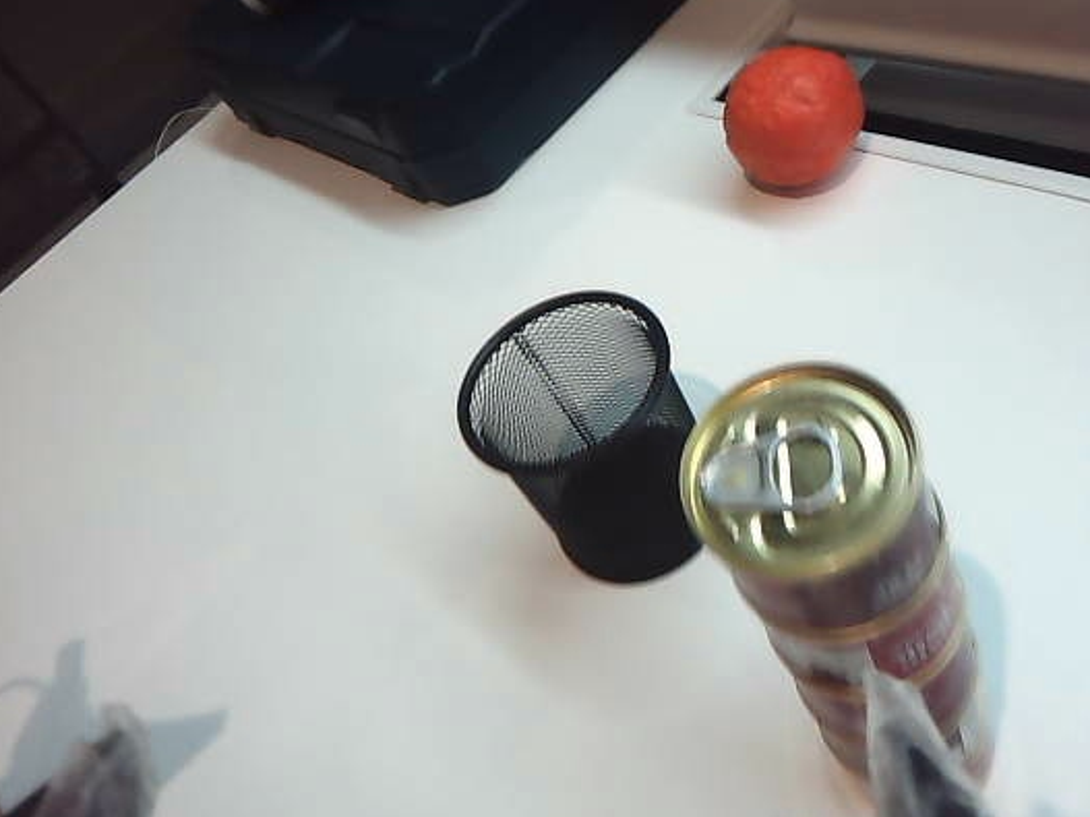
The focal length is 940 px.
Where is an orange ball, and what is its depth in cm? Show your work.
Location: (795, 118)
Opposite edges: (722, 119), (865, 119)
Size in pixels = 865 - 722 = 143 px
Actual size ≈ 7.5 cm
Distance = focal length × actual size / size in pixels = 940 × 7.5 / 143 = 49.3 cm
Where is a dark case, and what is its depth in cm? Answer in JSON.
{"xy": [437, 29], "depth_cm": 62.6}
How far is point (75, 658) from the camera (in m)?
0.522
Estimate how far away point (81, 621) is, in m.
0.539
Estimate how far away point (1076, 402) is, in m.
0.391
